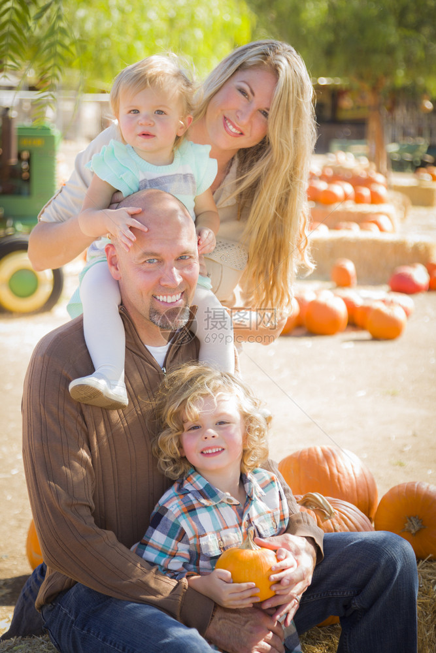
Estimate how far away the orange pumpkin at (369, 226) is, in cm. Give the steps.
Edge pixels: (359, 225), (379, 229)
Physical size ≈ 35.2 cm
Size in pixels = √((379 - 359)² + (229 - 225)²) = 20 px
Focal length ≈ 680 px
Distance from the camera = focal length × physical size / size in pixels = 680 × 35.2 / 20 = 1196.8 cm
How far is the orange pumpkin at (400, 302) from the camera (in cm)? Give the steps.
Edge pixels: (385, 294), (413, 311)
Physical size ≈ 37.6 cm
Size in pixels = √((413 - 385)² + (311 - 294)²) = 33 px
Distance from the camera = focal length × physical size / size in pixels = 680 × 37.6 / 33 = 774.8 cm
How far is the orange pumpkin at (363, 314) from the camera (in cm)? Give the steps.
Edge pixels: (368, 299), (360, 328)
Physical size ≈ 33.0 cm
Size in pixels = √((368 - 360)² + (328 - 299)²) = 30 px
Distance from the camera = focal length × physical size / size in pixels = 680 × 33.0 / 30 = 748.0 cm
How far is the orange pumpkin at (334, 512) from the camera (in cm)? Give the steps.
Edge pixels: (299, 505), (373, 526)
Physical size ≈ 32.1 cm
Size in pixels = √((373 - 299)² + (526 - 505)²) = 77 px
Distance from the camera = focal length × physical size / size in pixels = 680 × 32.1 / 77 = 283.5 cm
